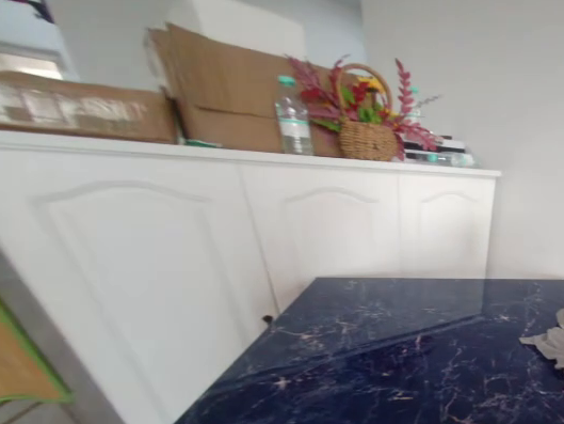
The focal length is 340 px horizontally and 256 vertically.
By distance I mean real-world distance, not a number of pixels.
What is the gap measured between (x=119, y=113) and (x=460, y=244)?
0.92 m

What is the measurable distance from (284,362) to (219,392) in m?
0.10

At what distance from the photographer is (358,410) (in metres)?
0.42

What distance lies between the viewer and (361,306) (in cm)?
81.0

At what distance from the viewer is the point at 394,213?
1102mm

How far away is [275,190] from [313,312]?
40.4cm

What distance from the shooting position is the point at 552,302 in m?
0.67

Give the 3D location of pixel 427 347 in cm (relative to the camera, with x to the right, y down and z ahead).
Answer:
(21.0, 30.8, 55.1)

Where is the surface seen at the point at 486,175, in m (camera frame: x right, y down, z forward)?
(0.630, -0.221, 1.132)

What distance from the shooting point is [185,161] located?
98.0 cm

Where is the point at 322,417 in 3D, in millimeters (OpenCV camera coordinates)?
(18, 346, 428)

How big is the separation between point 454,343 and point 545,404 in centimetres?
23.7

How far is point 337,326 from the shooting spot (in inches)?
28.04

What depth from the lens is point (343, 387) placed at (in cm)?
48.6

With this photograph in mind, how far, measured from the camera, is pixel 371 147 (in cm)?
101.4

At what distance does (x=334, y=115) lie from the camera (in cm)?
106.8
